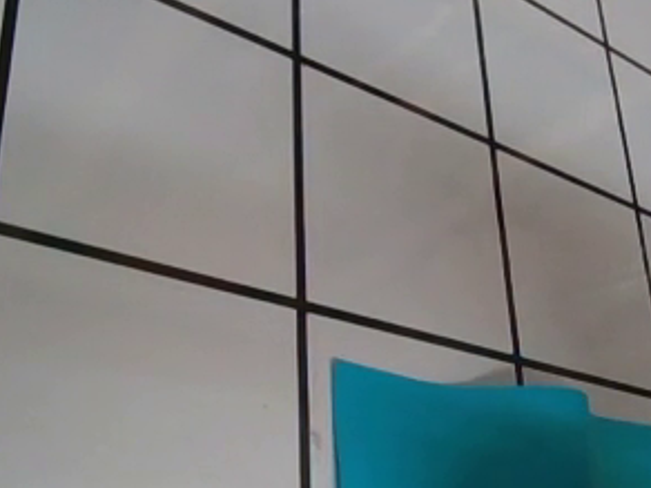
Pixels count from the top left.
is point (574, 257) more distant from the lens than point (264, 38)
Yes
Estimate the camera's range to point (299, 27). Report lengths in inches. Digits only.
13.5
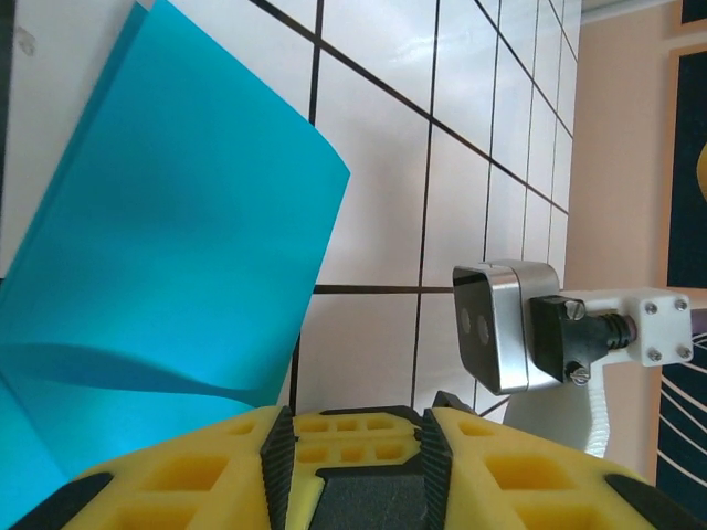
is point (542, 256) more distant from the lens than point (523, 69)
Yes
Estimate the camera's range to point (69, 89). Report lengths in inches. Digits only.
4.2
